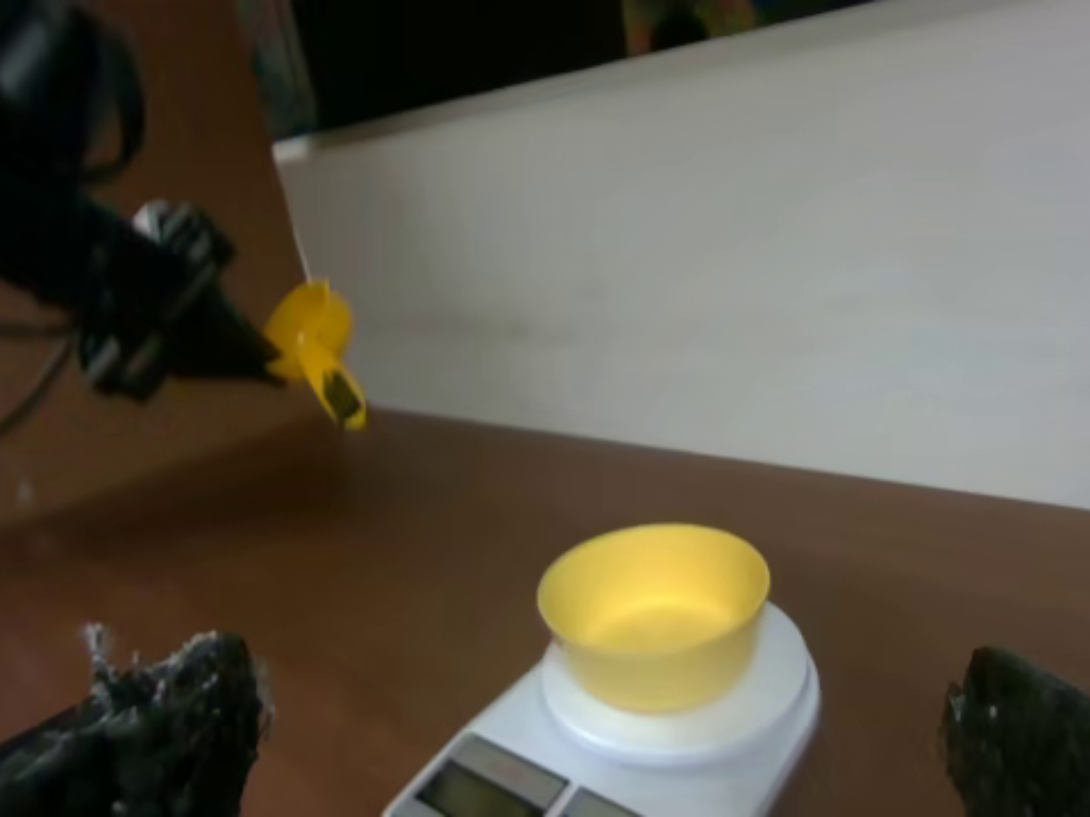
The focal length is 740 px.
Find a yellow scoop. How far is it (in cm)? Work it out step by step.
Position in the image: (309, 325)
Endpoints: (268, 366), (340, 355)
Span in pixels = sqrt((340 - 268)^2 + (366 - 355)^2) = 73 px
True span ≈ 4.5 cm
Distance = focal length * true span / span in pixels = 740 * 4.5 / 73 = 45.6 cm
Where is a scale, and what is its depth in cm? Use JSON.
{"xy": [557, 756], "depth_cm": 35.4}
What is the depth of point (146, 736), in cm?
7.3
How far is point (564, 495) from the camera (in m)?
0.706
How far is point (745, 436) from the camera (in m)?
0.729
